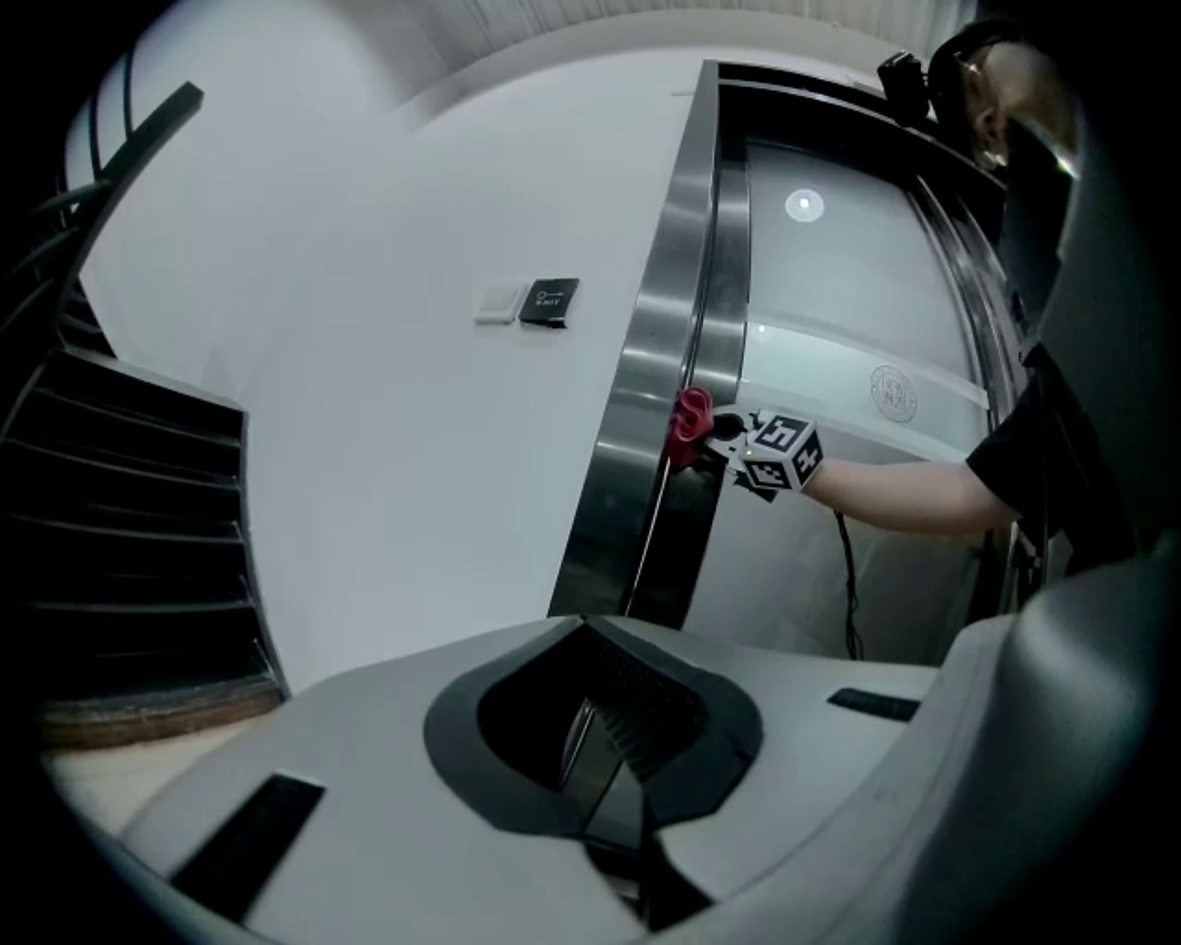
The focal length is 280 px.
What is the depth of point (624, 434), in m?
0.303
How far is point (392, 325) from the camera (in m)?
0.538
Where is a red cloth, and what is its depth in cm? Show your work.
Pixel: (691, 429)
Endpoints: (683, 467), (699, 389)
Apparent span = √((699 - 683)² + (467 - 389)²) = 80 px
Real span ≈ 11.9 cm
Distance = focal length × real span / apparent span = 280 × 11.9 / 80 = 41.6 cm
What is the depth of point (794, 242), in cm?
49.6
